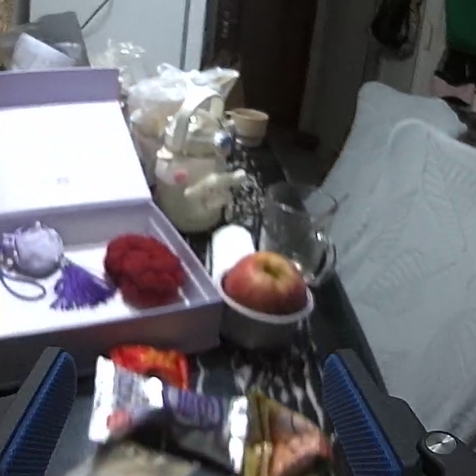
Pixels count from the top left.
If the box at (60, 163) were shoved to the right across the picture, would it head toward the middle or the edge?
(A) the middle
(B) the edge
A
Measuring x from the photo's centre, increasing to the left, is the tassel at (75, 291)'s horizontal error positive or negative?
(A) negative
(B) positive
B
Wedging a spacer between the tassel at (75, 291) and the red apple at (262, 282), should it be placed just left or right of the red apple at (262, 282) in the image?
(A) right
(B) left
B
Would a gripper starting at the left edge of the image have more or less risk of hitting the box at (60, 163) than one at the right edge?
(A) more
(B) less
A
